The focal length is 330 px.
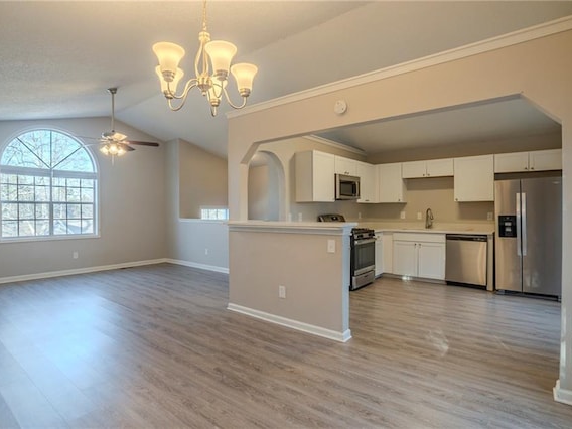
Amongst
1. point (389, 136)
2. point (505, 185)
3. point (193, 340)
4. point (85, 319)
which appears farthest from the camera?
point (389, 136)

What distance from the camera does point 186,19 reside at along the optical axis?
8.92ft

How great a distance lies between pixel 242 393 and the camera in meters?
2.28

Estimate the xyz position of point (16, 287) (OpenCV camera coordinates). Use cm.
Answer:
(-437, 118, 535)

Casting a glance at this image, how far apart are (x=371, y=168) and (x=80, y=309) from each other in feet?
17.3

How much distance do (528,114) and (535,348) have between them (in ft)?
11.0

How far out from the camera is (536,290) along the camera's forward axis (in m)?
4.67

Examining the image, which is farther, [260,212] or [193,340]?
[260,212]

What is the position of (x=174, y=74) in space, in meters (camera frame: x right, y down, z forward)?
(-0.71, -0.89, 2.09)

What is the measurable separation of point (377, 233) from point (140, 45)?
4.56 meters

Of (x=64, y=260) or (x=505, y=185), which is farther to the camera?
(x=64, y=260)

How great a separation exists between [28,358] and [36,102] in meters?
3.57

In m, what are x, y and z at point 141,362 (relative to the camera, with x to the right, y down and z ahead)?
(-1.20, 1.23, 2.75)

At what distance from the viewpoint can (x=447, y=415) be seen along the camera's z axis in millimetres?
2028

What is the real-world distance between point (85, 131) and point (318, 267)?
19.1ft

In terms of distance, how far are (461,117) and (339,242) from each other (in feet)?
10.8

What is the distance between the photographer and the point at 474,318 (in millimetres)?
3797

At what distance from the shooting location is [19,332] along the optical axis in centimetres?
338

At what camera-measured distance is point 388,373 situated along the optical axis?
255 cm

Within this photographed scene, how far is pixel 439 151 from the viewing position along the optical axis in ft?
20.2

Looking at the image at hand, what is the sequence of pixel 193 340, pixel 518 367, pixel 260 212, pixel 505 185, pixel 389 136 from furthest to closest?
pixel 260 212, pixel 389 136, pixel 505 185, pixel 193 340, pixel 518 367

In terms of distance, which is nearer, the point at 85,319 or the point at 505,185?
the point at 85,319

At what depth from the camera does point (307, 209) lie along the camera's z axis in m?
5.68
